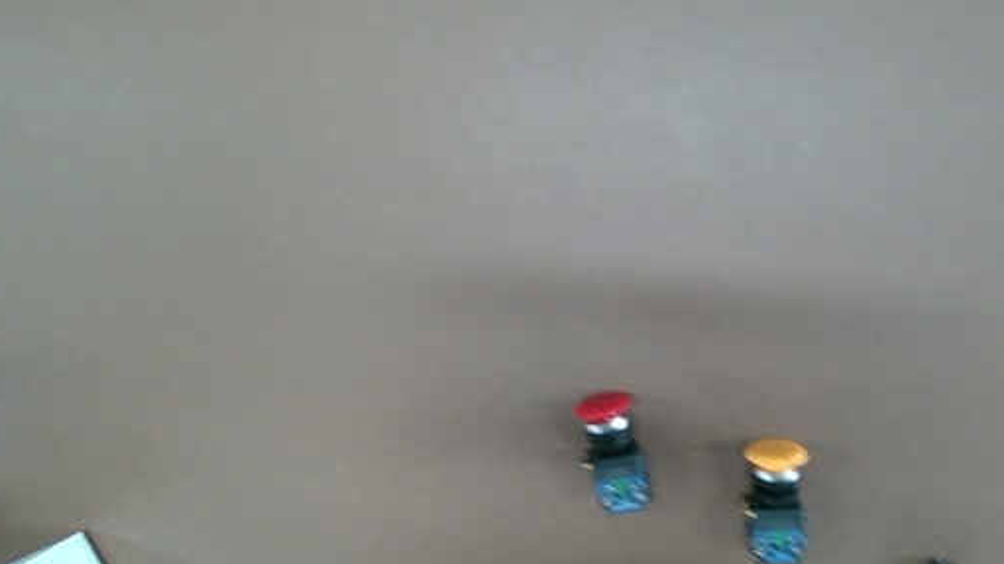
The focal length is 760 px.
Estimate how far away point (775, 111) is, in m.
0.473
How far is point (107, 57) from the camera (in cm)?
52.3
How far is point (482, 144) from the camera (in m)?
0.502
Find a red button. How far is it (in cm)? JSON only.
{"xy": [598, 409], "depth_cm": 50.5}
